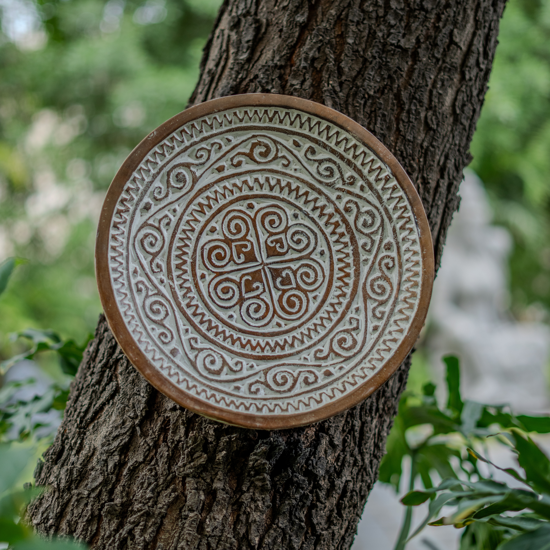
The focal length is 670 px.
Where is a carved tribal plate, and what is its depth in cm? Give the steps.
Pixel: (263, 262)
Opposite edges: (126, 160), (403, 358)
Span in pixels = √((403 - 126)² + (358 - 160)²) = 340 px
True span ≈ 25.0 cm
Depth = focal length × true span / span in pixels = 670 × 25.0 / 340 = 49.3 cm
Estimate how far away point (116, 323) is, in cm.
45.3
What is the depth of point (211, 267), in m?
0.499
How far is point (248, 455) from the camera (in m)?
0.469
